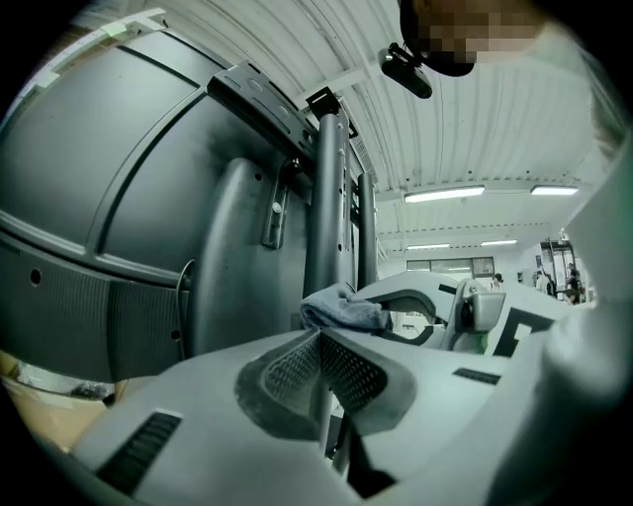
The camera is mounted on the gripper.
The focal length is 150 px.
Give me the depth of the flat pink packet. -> no flat pink packet in view
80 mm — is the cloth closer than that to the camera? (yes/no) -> no
